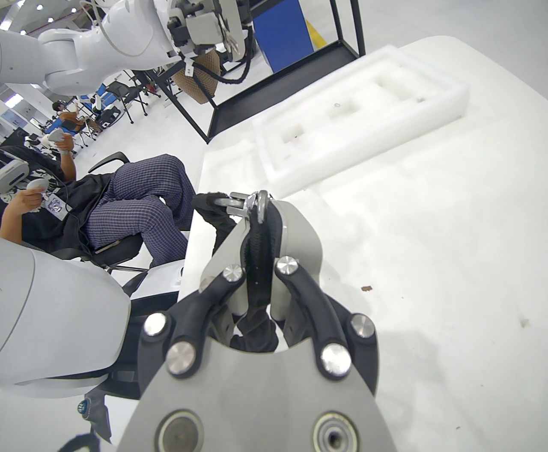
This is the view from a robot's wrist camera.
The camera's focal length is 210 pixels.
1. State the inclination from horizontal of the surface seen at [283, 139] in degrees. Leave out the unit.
3
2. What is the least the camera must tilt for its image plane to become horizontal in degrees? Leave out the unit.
38
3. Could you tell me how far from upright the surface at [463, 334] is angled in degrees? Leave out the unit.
90
